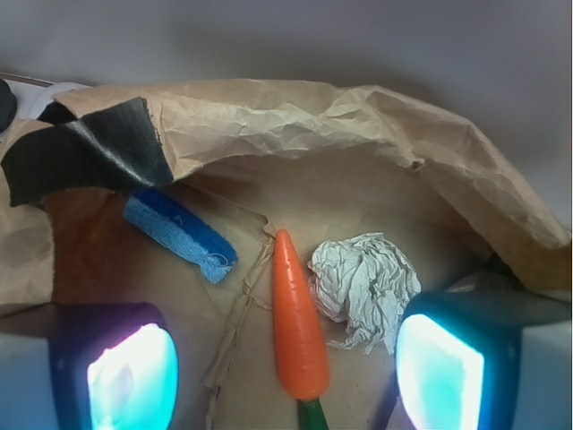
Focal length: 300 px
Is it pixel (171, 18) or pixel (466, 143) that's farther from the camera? pixel (171, 18)
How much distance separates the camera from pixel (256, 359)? ~17.6 cm
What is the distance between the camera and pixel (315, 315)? ~16.6 cm
